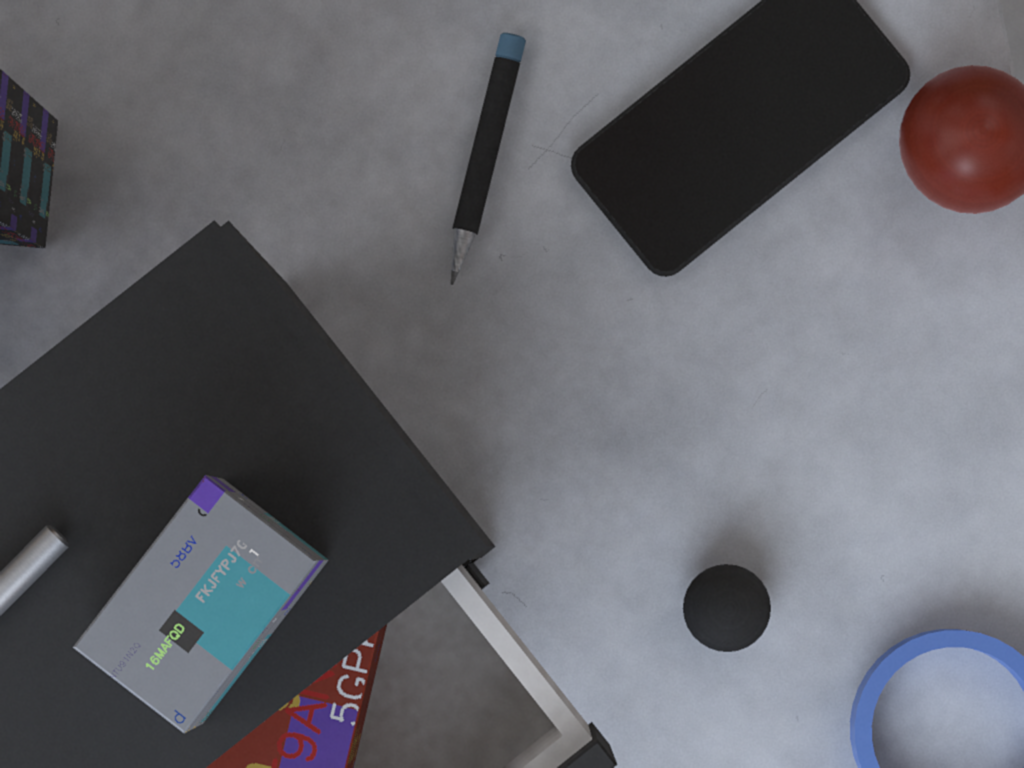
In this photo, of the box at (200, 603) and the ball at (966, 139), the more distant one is the ball.
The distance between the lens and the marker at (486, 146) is 155 centimetres.
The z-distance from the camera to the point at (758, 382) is 155 centimetres.
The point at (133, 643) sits 119 centimetres from the camera.
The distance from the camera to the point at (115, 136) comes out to 156 centimetres.
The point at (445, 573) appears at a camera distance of 126 centimetres.
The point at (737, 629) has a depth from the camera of 151 centimetres.
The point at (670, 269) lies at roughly 155 centimetres from the camera.
